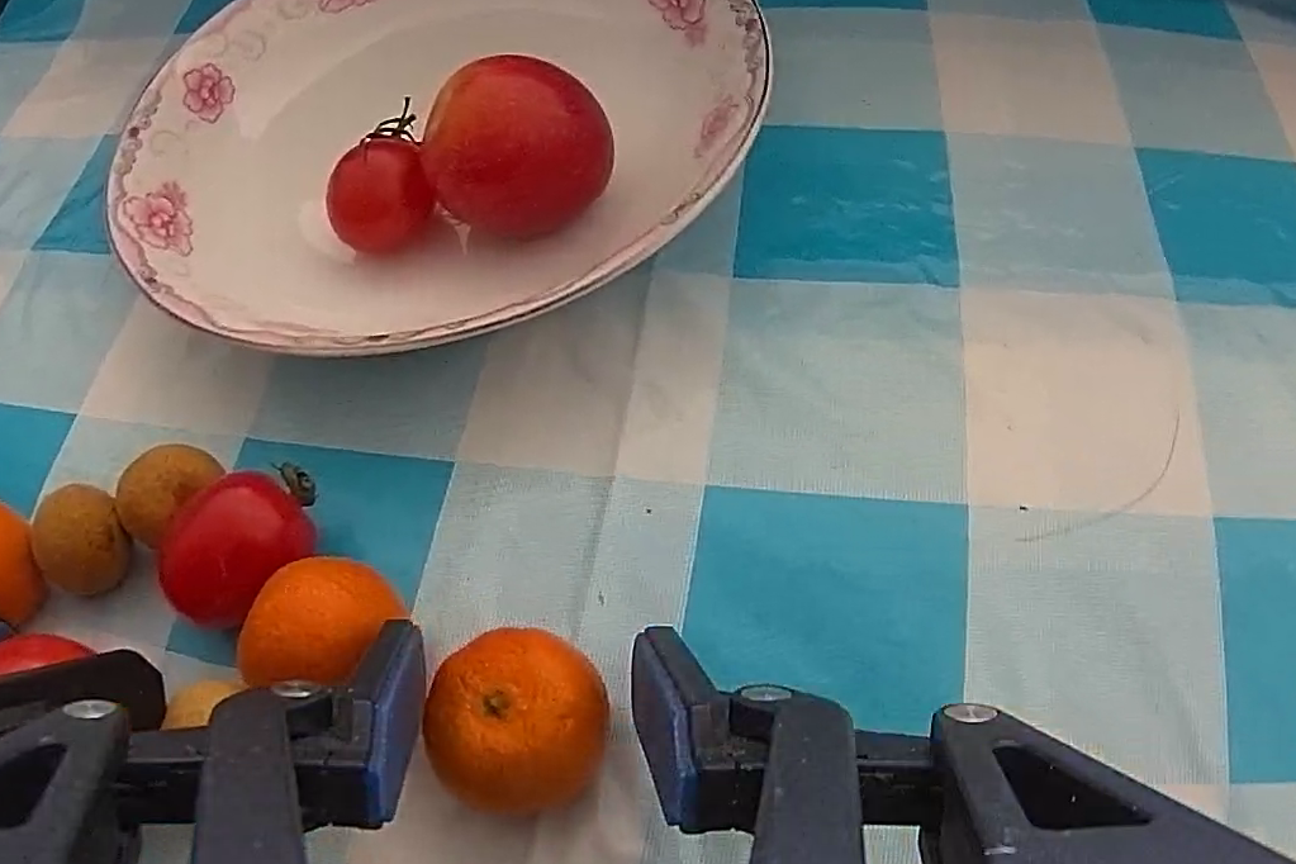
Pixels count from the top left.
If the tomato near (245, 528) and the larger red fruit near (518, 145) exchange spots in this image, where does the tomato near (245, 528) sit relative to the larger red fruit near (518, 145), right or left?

right

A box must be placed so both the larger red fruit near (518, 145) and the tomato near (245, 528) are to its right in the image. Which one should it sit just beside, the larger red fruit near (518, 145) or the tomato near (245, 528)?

the tomato

